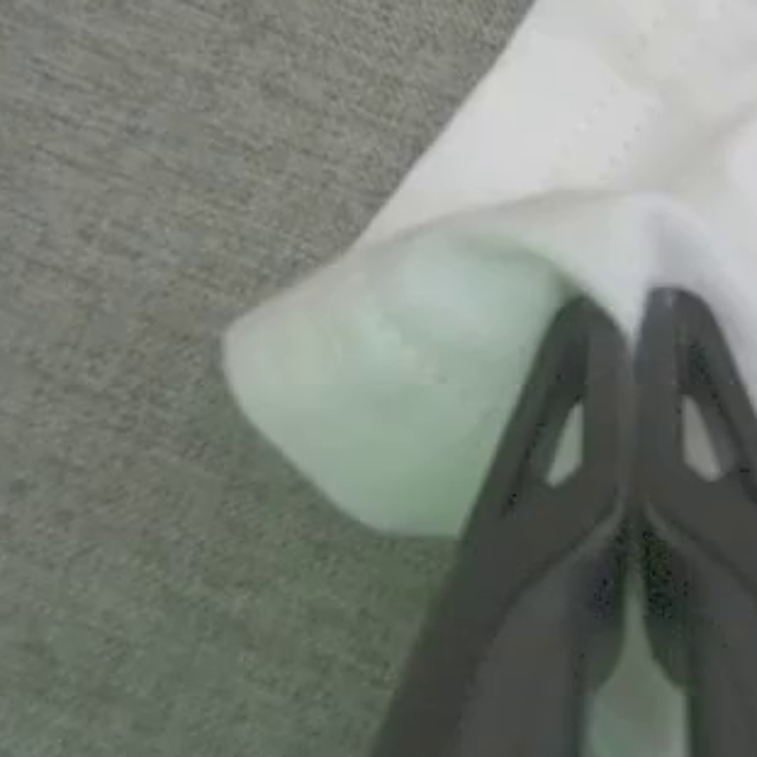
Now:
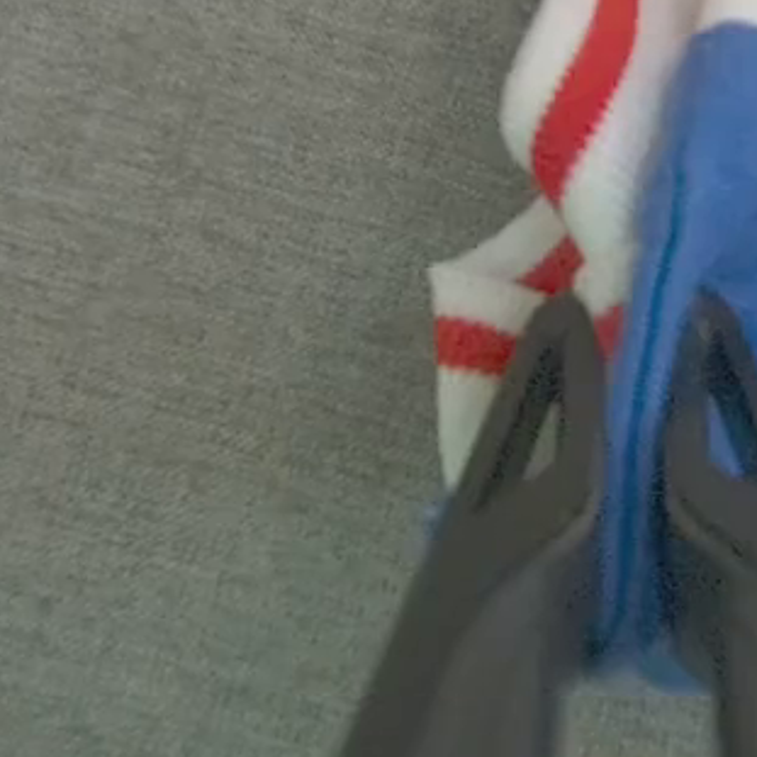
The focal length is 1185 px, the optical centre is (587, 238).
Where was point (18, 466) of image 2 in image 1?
[13, 322]
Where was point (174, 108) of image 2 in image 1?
out of view
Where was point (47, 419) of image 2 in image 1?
[54, 273]
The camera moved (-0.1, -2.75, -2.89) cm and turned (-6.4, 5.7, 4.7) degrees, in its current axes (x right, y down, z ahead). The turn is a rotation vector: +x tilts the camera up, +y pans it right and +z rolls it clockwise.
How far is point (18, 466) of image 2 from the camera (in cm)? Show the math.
Same point in image 1: (13, 322)
Lens distortion: small
Corrected for the turn = (13, 322) rotated by (6.4, -5.7, -4.7) degrees = (-134, 245)
Parallax in y = 245 - 466 = -221 px
Pixels from centre = 245 - 238 = 7 px
Depth = (focal length * move down - pixels from centre * move ahead) / parallax = (1185 * (-2.75) - 7 * (-2.89)) / (-221) = (-3258.75 - (-20.23)) / (-221) = -3238.52 / (-221) = 14.7 cm
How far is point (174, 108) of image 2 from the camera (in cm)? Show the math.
Same point in image 1: out of view, so can't triangulate
Estimated depth ~ 15.9 cm
